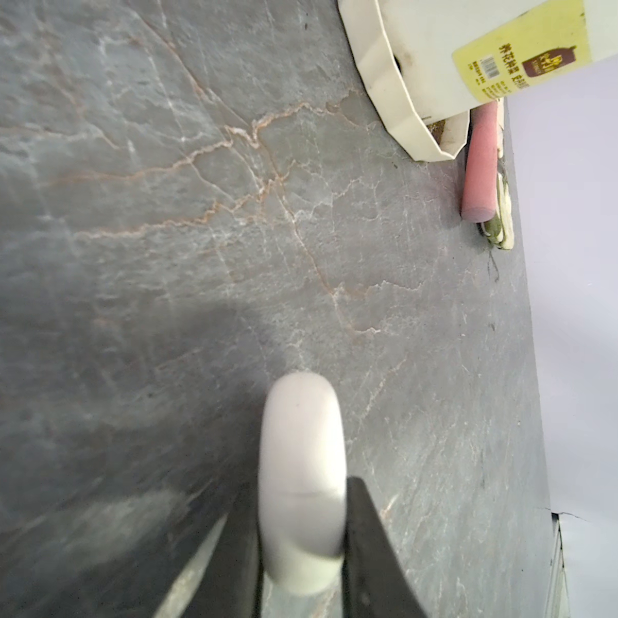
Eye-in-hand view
In the picture from the camera on the wrist, what's the up/down difference between the case at (302, 470) and the gripper's direction line?
Up: 2.3 centimeters
